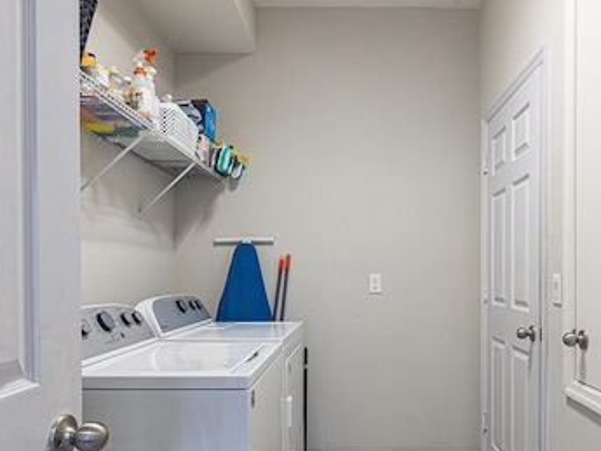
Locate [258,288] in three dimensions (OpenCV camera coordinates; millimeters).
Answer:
(-216, 344, 2812)

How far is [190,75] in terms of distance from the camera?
302 cm

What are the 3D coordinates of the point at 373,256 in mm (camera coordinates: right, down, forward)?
(413, 181, 2881)

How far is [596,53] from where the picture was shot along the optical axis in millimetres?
1506

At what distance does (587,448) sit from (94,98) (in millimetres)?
1801

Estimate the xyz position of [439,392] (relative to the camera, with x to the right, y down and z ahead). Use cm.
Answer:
(78, 93, 279)

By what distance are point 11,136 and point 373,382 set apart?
250 cm

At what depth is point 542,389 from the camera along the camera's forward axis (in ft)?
6.06

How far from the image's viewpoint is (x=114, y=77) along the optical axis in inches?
72.7

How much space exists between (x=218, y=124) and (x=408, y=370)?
1.72 m

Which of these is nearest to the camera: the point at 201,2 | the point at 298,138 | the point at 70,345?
the point at 70,345

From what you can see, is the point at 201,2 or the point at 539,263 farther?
the point at 201,2

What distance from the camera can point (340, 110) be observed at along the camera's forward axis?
2.95 m

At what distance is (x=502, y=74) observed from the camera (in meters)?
2.46

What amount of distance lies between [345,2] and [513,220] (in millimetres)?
1506

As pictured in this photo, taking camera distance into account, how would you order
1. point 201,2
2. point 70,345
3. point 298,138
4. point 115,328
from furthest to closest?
1. point 298,138
2. point 201,2
3. point 115,328
4. point 70,345

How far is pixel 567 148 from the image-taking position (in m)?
1.68

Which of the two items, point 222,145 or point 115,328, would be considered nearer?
point 115,328

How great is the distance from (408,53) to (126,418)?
2416mm

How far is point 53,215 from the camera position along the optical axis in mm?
724

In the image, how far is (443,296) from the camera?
2835 millimetres

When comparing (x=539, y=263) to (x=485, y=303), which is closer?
(x=539, y=263)

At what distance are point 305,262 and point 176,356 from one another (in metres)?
1.34
